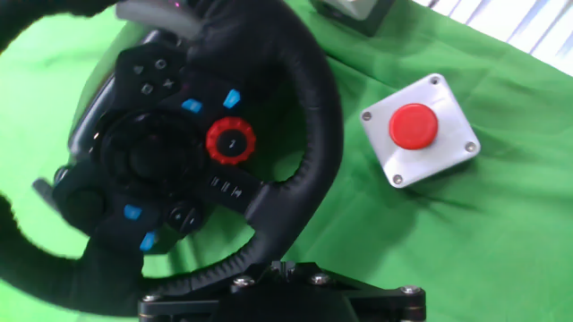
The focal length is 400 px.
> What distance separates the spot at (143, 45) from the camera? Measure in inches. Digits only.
10.2
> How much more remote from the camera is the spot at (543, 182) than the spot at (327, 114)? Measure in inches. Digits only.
2.0
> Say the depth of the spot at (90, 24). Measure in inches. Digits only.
20.7
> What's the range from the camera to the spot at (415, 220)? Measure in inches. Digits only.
14.8
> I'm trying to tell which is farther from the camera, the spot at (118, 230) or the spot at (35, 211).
spot at (35, 211)
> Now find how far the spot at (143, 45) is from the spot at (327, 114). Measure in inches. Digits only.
5.1
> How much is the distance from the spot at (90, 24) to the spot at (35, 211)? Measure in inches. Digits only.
10.1
